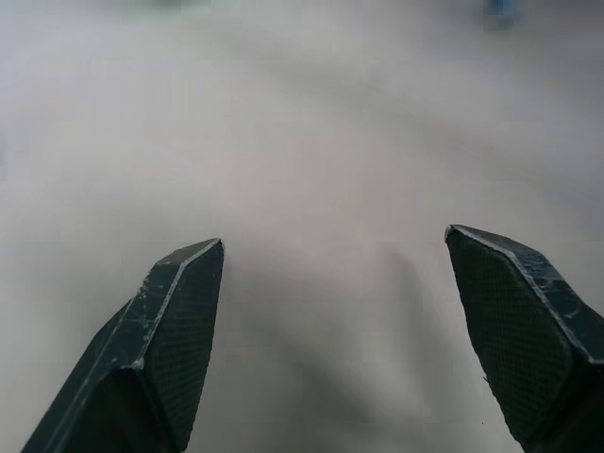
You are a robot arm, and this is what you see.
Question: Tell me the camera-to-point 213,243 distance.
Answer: 0.098 m

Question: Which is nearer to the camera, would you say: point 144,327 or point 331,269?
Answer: point 144,327

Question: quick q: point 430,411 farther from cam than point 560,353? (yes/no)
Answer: yes

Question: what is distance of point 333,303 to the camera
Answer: 0.113 m

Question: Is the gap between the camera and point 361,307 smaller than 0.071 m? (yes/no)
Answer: no

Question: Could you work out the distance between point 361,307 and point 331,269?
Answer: 0.016 m

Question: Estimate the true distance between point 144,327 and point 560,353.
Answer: 0.067 m

